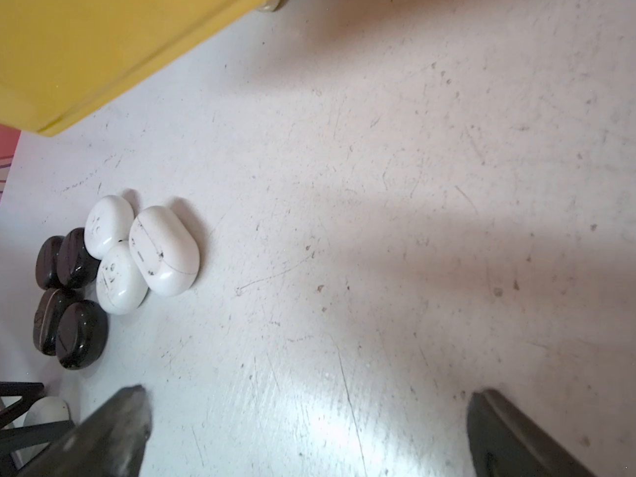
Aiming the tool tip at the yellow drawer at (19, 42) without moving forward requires 3 inches left and 3 inches up.
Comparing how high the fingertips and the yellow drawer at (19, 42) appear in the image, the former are lower.
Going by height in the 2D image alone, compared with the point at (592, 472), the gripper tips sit higher.
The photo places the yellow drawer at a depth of 3 inches.
